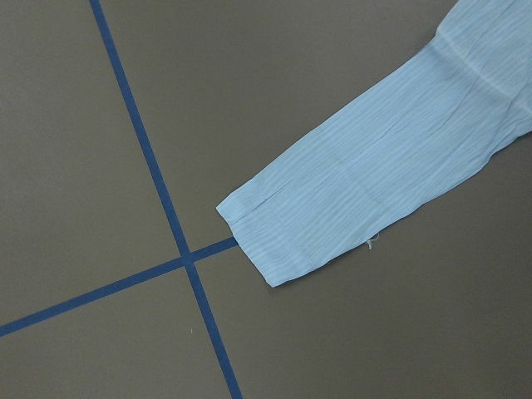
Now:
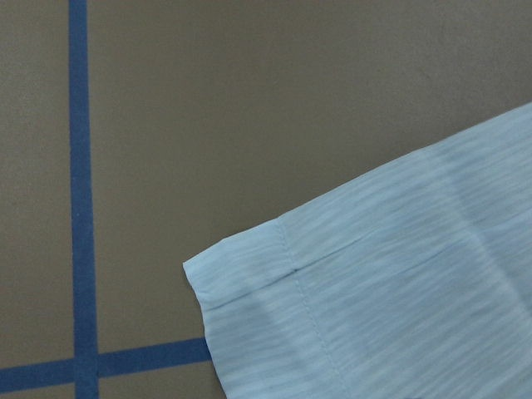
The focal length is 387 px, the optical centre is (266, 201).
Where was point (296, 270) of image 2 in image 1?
[265, 200]
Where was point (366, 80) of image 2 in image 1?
[282, 99]
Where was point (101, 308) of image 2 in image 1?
[186, 234]
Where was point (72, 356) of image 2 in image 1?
[180, 256]
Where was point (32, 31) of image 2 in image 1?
[108, 110]
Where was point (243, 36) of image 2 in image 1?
[215, 89]
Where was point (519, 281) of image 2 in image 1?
[364, 183]
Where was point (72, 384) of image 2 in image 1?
[183, 266]
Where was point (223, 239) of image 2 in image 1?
[230, 193]
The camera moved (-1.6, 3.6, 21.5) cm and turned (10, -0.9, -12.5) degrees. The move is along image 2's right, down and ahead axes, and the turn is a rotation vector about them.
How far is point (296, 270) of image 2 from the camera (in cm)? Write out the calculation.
Match in image 1: (265, 200)
Lens distortion: small
Corrected for the turn = (265, 200) rotated by (-10, 0.9, 12.5) degrees = (264, 268)
Parallax in x = 264 - 296 = -32 px
Pixels from centre = 264 - 266 = -2 px
Depth = (focal length * move right - pixels from centre * move ahead) / parallax = (387 * (-1.6) - (-2) * 21.5) / (-32) = (-619.2 - (-43)) / (-32) = -576.2 / (-32) = 18.0 cm
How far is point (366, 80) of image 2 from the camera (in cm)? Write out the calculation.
Match in image 1: (282, 99)
Lens distortion: small
Corrected for the turn = (282, 99) rotated by (-10, 0.9, 12.5) degrees = (301, 174)
Parallax in y = 174 - 80 = 94 px
Pixels from centre = 174 - 201 = -27 px
Depth = (focal length * move down - pixels from centre * move ahead) / parallax = (387 * 3.6 - (-27) * 21.5) / 94 = (1393.2 - (-580.5)) / 94 = 1973.7 / 94 = 21.0 cm
